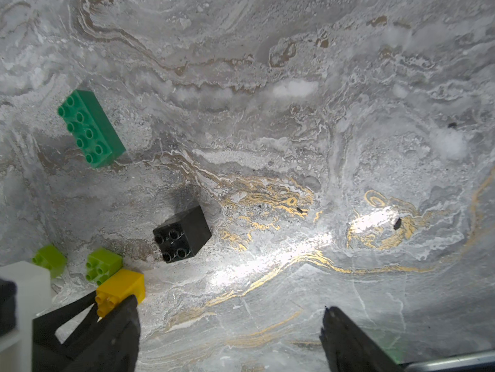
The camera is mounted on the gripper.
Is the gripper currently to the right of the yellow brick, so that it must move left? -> yes
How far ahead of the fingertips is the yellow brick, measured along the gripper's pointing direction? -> Roughly 11.5 centimeters ahead of the tips.
